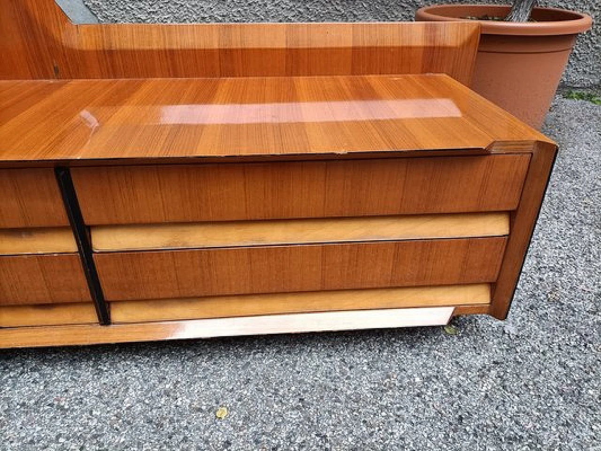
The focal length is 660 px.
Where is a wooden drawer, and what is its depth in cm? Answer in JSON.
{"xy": [299, 190], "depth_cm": 108.5}
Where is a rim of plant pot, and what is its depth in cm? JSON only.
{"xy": [500, 27], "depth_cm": 177.7}
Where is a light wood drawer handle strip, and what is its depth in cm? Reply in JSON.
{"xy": [296, 231], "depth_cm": 113.3}
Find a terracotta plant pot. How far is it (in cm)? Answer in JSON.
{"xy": [517, 54], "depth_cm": 185.1}
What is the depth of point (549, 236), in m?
1.64
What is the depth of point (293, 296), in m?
1.21
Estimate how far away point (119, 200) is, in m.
1.06
